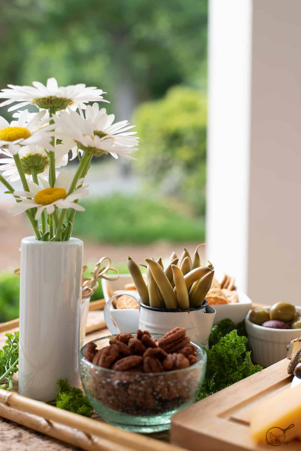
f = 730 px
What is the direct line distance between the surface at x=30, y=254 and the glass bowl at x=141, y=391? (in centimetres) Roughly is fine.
About 17 cm.
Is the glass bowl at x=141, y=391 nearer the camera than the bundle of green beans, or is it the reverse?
The glass bowl.
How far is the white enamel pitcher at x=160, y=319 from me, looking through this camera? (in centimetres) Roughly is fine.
About 73 cm.
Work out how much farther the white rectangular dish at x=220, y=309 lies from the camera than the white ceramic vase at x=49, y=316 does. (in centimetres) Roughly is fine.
About 16 cm.
